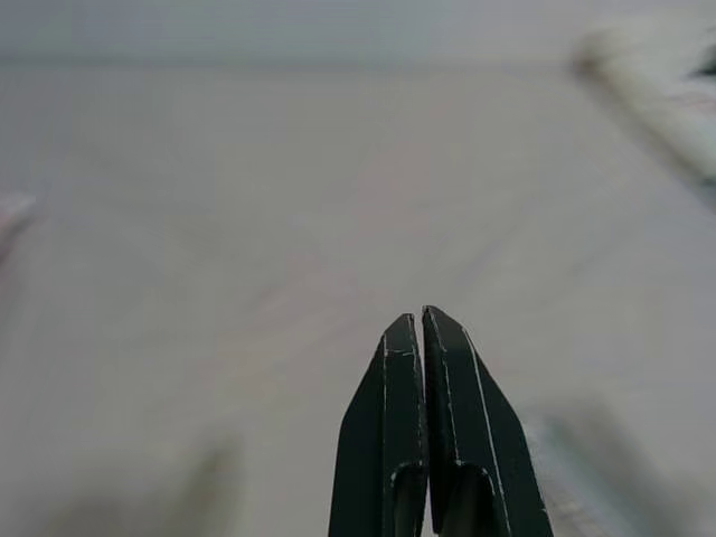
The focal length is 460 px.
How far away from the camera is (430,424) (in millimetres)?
80

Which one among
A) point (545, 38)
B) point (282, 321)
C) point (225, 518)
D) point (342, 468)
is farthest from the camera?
point (545, 38)

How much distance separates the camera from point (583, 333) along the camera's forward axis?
16.56 inches

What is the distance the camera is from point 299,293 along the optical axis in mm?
436

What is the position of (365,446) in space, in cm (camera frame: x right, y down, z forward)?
(0.0, 2.8, 7.1)

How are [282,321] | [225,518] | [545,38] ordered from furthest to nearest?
[545,38]
[282,321]
[225,518]

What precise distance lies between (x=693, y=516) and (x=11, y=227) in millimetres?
595

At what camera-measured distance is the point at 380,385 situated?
0.083 meters

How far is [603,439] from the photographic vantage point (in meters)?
0.348

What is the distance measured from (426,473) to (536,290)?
1.383 ft

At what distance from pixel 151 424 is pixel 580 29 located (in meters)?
0.915

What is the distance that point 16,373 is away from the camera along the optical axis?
1.173 feet

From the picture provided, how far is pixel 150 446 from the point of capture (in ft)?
1.068

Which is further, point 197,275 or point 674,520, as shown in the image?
point 197,275

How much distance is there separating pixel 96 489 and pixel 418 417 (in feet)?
1.053

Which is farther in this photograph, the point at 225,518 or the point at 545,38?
the point at 545,38

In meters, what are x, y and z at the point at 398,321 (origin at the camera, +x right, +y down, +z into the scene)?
(0.008, 0.012, 0.104)

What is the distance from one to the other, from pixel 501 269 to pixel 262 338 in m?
0.253

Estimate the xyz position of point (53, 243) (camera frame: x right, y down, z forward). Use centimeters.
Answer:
(-31.5, -2.4, 45.5)

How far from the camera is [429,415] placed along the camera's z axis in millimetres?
81

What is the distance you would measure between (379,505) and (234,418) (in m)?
0.311

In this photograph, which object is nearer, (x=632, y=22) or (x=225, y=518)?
(x=225, y=518)

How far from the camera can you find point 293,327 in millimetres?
409
